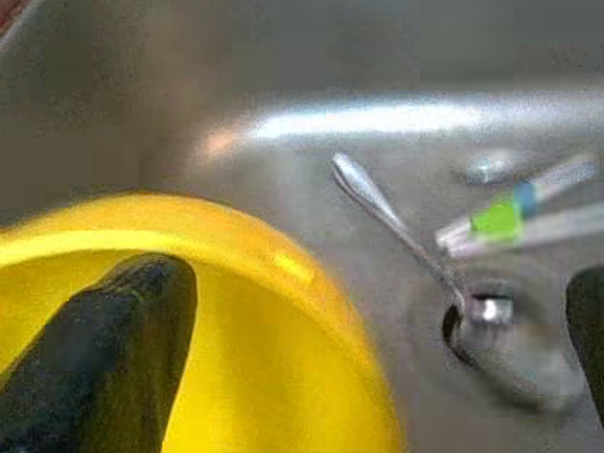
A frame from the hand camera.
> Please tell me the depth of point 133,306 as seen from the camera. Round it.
The estimated depth of point 133,306 from the camera is 8 centimetres.
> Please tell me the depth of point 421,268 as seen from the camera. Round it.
The estimated depth of point 421,268 from the camera is 31 centimetres.
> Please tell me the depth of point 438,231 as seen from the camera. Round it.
The estimated depth of point 438,231 from the camera is 32 centimetres.
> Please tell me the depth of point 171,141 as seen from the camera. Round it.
The estimated depth of point 171,141 from the camera is 34 centimetres.
